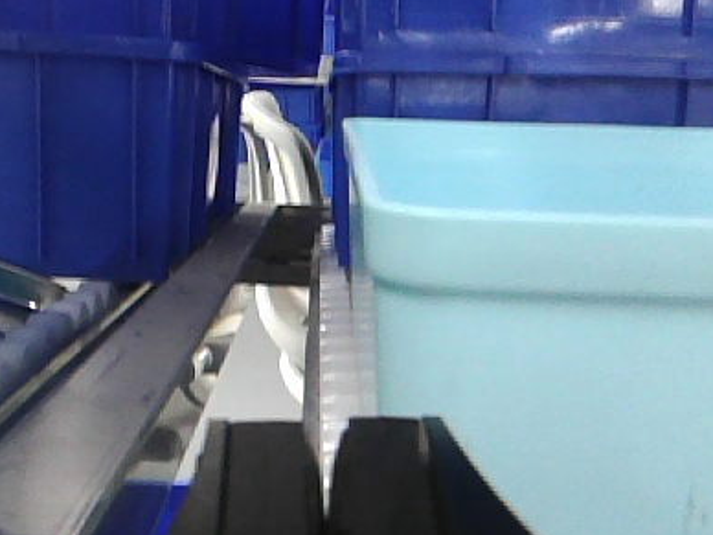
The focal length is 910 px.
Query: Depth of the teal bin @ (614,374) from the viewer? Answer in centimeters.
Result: 22.9
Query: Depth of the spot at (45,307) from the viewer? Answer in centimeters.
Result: 57.6
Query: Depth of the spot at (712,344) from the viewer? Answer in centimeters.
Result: 22.8
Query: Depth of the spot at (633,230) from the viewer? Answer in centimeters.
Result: 21.3
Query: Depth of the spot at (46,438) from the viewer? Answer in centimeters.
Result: 37.8
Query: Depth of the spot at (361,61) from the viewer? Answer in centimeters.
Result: 60.7
